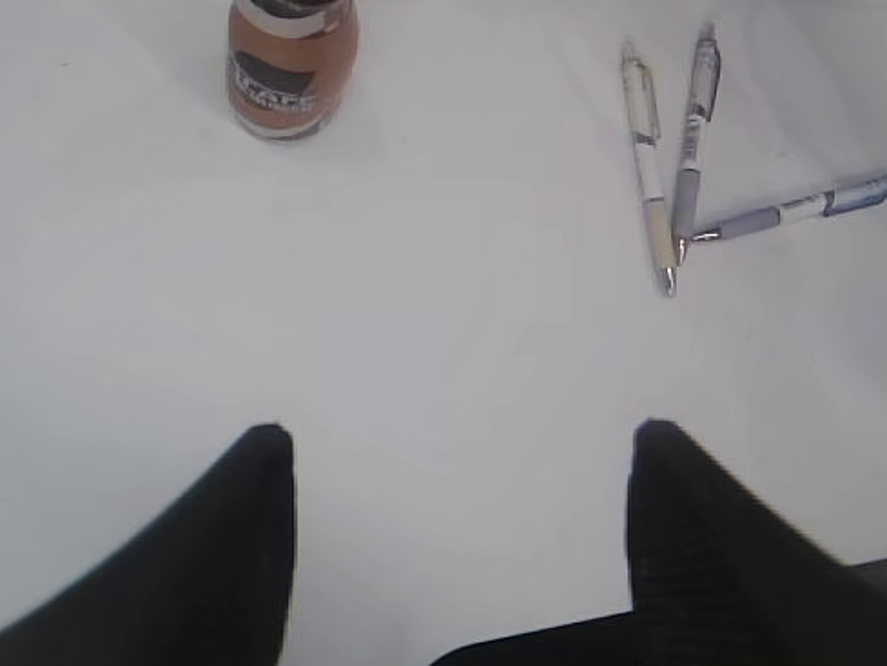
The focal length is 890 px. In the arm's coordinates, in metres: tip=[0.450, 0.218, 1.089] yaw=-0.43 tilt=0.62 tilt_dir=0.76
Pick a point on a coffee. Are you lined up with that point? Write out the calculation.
Coffee: pixel (292, 28)
Going straight down, the gripper lands at: (281, 452)
Error right in the picture ≈ -0.012 m
Error up in the picture ≈ 0.165 m
Picture right, in the arm's axes = (cos(yaw), sin(yaw)) = (cos(-0.43), sin(-0.43)) = (0.909, -0.417)
Picture up, in the arm's axes = (-sin(yaw), cos(yaw)) = (0.417, 0.909)
Move = error right × picture right + error up × picture up = -0.012 × (0.909, -0.417) + 0.165 × (0.417, 0.909) = (0.058, 0.155) m
Target = tip + move = (0.450, 0.218) + (0.058, 0.155) = (0.508, 0.373) m
Distance to move = √(0.058² + 0.155²) = 0.165 m
Lined up (within 0.02 m)? 0.165 ≥ 0.02, so no
